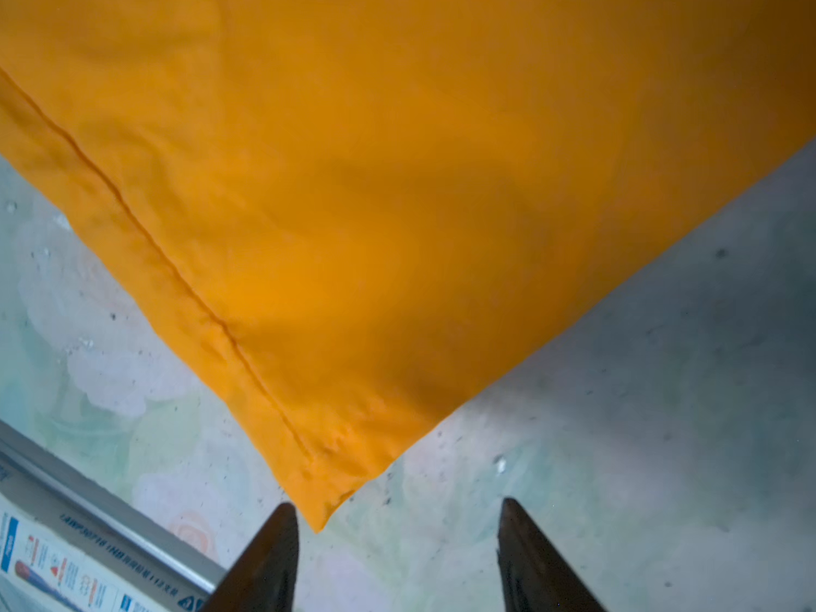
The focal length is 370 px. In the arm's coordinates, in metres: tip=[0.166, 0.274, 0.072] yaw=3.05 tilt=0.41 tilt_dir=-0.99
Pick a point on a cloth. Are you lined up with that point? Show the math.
Cloth: pixel (363, 167)
Going straight down, the gripper lands at: (423, 419)
Offset right in the picture ≈ -0.021 m
Offset up in the picture ≈ 0.089 m
Picture right, in the arm's axes = (cos(yaw), sin(yaw)) = (cos(3.05), sin(3.05)) = (-0.996, 0.091)
Picture up, in the arm's axes = (-sin(yaw), cos(yaw)) = (-0.091, -0.996)
Move = offset right * picture right + offset up * picture up = -0.021 * (-0.996, 0.091) + 0.089 * (-0.091, -0.996) = (0.013, -0.091) m
Target = tip + move = (0.166, 0.274) + (0.013, -0.091) = (0.179, 0.183) m
Distance to move = sqrt(0.013^2 + (-0.091)^2) = 0.092 m
Lined up (within 0.02 m)? 0.092 >= 0.02, so no
